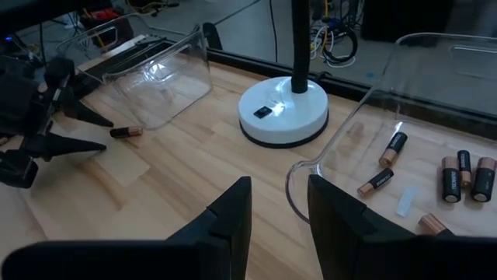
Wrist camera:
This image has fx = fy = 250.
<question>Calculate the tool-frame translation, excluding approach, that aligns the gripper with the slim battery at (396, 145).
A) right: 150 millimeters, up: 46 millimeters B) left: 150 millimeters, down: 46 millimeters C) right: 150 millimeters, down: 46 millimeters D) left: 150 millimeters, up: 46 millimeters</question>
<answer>C</answer>
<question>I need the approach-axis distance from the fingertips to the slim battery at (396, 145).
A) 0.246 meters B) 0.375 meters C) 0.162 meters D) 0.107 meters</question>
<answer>C</answer>
